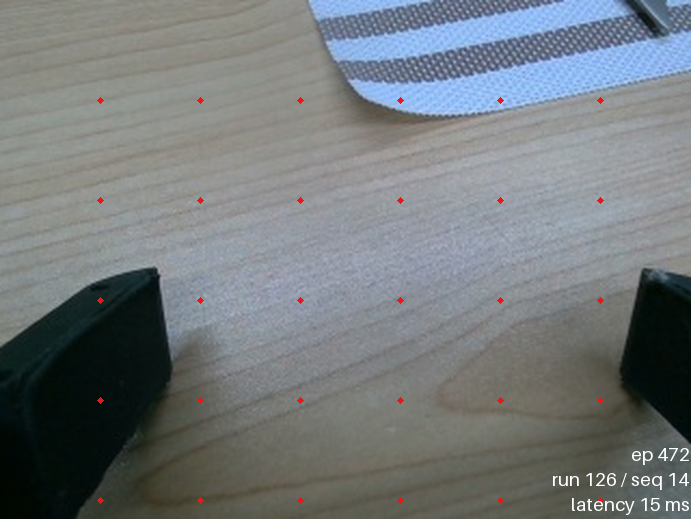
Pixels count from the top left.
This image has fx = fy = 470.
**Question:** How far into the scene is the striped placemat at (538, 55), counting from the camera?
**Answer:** 136 millimeters.

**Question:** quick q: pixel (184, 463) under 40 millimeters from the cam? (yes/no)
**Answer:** No.

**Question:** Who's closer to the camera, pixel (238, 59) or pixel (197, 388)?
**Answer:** Pixel (197, 388).

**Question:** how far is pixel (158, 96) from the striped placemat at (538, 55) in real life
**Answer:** 110 millimeters.

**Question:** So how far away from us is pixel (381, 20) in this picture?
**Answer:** 143 millimeters.

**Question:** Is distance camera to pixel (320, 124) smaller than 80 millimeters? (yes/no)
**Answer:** No.

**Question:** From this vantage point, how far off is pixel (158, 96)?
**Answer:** 131 millimeters.

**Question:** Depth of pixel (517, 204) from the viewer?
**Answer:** 115 millimeters.

